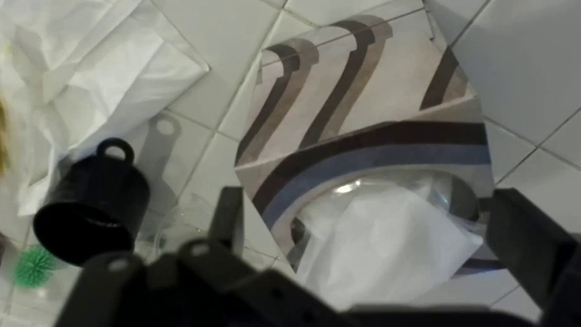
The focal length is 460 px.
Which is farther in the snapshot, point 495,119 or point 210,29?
point 495,119

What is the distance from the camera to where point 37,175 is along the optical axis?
14.42 inches

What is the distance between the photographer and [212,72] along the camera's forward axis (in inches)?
13.04

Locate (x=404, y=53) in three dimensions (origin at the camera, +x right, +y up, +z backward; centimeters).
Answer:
(5.7, 5.5, -23.0)

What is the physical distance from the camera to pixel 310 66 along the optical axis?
0.844 feet

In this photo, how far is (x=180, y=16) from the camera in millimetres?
306

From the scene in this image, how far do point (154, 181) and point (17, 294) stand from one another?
25.7 centimetres

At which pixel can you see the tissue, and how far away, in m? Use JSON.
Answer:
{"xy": [383, 244], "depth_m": 0.212}

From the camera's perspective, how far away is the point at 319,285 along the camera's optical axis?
224 millimetres

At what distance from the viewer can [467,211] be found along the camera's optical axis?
0.219m

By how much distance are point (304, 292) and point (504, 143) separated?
315 millimetres

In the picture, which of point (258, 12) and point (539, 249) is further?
point (258, 12)

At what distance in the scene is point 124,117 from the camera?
338 millimetres

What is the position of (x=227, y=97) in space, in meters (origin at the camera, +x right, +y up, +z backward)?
(-0.047, 0.050, -0.344)

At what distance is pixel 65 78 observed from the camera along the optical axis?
32.9cm

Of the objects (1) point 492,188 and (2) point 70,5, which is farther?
(2) point 70,5

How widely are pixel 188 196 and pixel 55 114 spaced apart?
12.8cm

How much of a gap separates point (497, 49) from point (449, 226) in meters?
0.165
